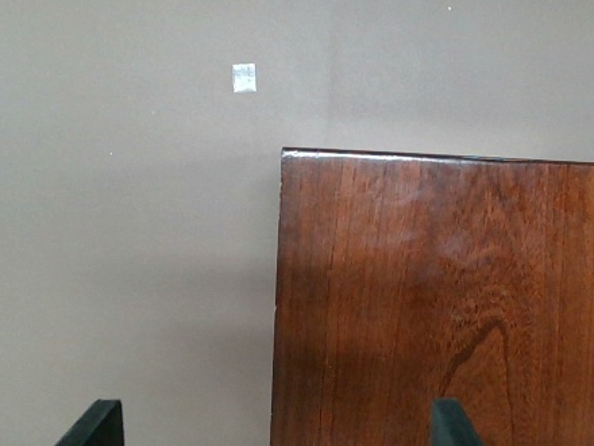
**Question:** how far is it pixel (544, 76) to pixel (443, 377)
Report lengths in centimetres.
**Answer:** 35.8

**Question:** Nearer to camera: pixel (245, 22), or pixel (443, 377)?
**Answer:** pixel (443, 377)

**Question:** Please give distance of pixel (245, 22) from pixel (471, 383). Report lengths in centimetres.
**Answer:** 41.5

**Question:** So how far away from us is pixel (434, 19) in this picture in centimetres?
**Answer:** 54.6

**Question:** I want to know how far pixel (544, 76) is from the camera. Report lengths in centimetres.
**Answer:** 54.9

